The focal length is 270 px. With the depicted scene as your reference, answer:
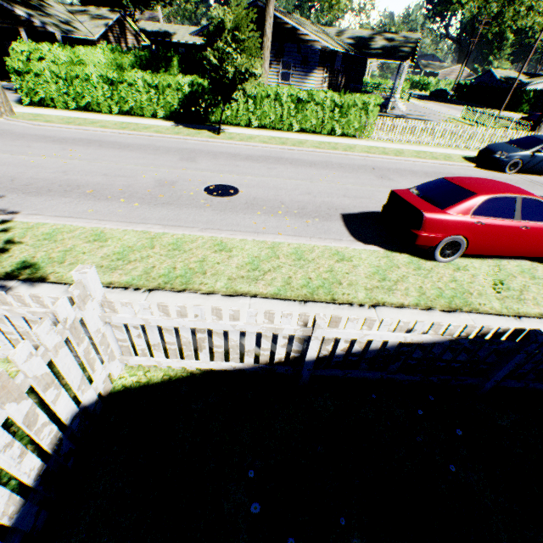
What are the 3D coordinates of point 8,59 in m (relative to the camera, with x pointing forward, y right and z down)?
(14.54, -14.11, -11.34)

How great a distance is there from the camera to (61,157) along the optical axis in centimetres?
989

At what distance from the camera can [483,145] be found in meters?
18.9

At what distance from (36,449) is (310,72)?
25.7 m

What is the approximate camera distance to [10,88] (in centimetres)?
2056

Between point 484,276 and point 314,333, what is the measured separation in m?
5.20

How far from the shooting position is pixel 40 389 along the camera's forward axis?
88.3 inches

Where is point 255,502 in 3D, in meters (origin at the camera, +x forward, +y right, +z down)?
(2.71, -0.16, 2.30)

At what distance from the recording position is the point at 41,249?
5406mm

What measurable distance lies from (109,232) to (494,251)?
879cm

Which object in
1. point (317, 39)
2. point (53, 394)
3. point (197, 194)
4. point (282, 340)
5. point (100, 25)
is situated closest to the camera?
point (53, 394)

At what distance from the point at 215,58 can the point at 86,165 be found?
7.28 metres

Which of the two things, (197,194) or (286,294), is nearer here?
(286,294)

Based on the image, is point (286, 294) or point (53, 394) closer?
point (53, 394)

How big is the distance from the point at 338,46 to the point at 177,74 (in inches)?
637

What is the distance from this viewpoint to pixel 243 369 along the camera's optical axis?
3.61 metres

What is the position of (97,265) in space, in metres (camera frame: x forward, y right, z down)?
(5.17, -3.30, -0.10)

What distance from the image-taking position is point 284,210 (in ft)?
26.2

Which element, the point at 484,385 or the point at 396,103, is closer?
the point at 484,385

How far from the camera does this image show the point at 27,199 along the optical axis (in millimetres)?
7199

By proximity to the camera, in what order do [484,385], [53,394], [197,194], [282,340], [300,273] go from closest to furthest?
[53,394] < [282,340] < [484,385] < [300,273] < [197,194]

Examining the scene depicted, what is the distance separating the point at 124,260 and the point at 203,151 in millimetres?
8400

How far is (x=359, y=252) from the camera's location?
6352 millimetres
